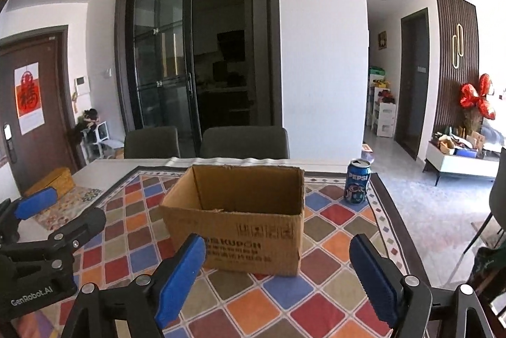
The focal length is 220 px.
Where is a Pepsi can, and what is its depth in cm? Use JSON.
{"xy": [358, 181], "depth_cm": 51.3}
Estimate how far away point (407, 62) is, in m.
2.592
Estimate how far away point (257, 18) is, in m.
1.325
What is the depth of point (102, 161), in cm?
91.9
